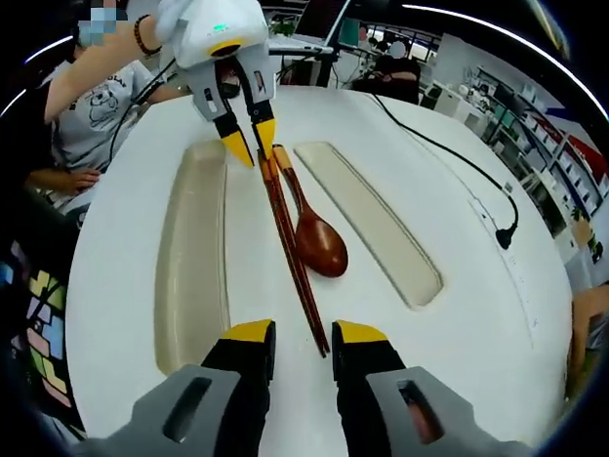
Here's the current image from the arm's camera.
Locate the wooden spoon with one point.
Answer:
(322, 250)
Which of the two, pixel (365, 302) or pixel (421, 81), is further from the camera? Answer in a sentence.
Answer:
Pixel (421, 81) is more distant.
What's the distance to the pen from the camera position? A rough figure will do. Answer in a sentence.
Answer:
I can't tell, because I don't see any pen.
